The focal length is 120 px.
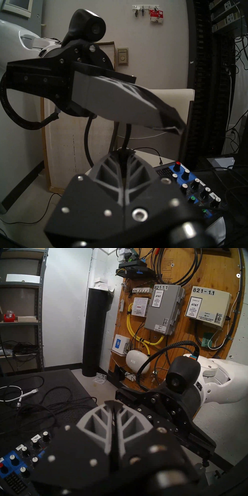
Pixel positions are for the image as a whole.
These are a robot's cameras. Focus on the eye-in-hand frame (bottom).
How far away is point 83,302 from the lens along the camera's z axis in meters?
1.56

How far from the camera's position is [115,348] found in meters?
1.42

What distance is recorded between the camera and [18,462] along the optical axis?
0.491 feet

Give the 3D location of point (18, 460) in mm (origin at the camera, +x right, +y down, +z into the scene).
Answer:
(-178, 152, 152)

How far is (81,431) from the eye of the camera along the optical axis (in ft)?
0.24

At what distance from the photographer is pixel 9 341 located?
44.58 inches

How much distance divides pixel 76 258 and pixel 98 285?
0.47 metres

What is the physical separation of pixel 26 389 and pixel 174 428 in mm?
484

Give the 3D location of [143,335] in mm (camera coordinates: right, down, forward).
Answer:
(200, -367, 1216)

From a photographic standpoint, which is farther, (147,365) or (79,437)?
(147,365)

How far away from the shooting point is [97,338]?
1.62 m

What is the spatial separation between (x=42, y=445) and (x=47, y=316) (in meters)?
1.61

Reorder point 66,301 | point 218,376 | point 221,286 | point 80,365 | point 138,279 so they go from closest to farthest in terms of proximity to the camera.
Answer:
point 218,376 → point 221,286 → point 138,279 → point 66,301 → point 80,365

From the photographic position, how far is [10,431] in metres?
0.23

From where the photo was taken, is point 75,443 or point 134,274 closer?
point 75,443

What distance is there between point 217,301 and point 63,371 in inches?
38.59

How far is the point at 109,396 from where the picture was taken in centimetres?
150.7
